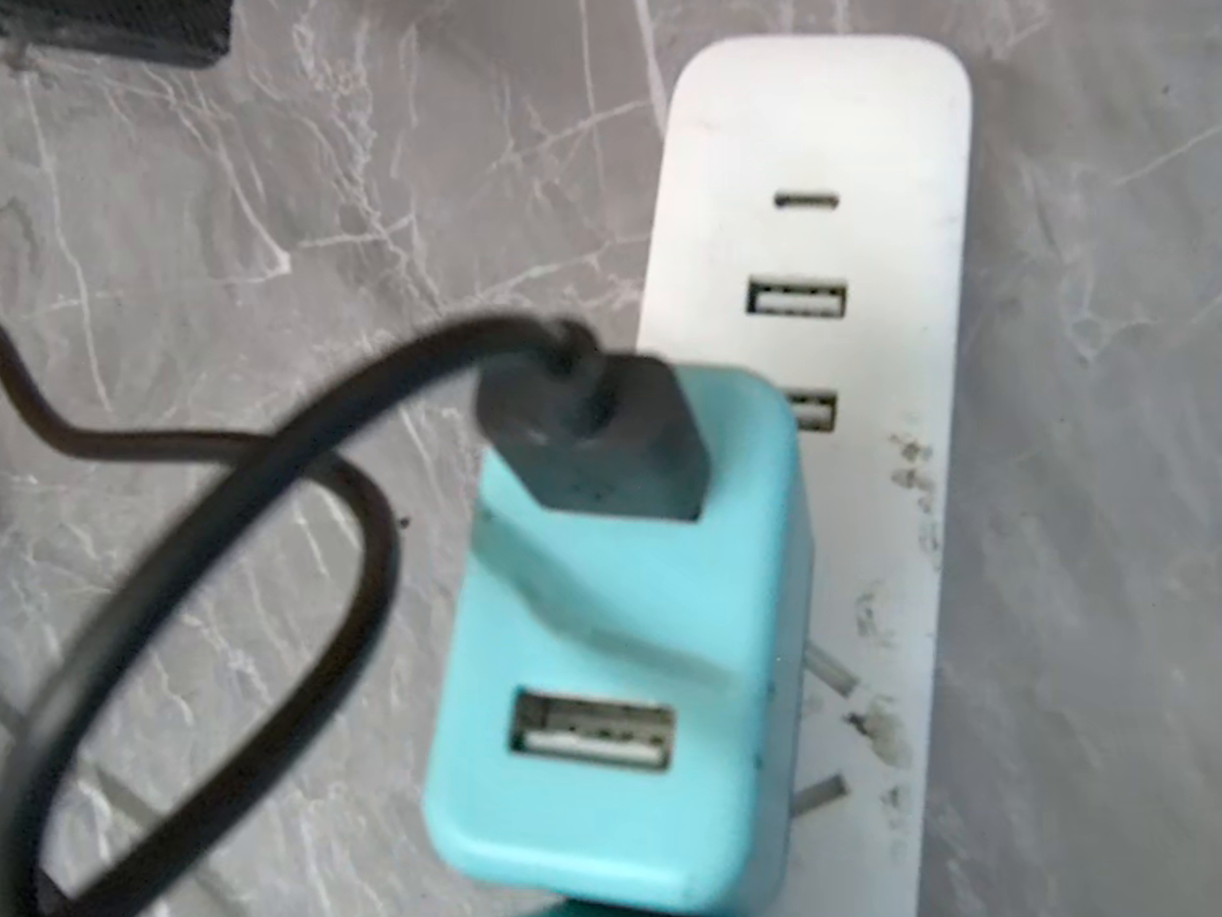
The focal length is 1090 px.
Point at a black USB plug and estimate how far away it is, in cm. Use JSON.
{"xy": [595, 431], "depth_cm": 7.9}
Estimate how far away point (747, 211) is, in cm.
14.1
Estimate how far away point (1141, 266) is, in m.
0.158
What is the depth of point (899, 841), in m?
0.121
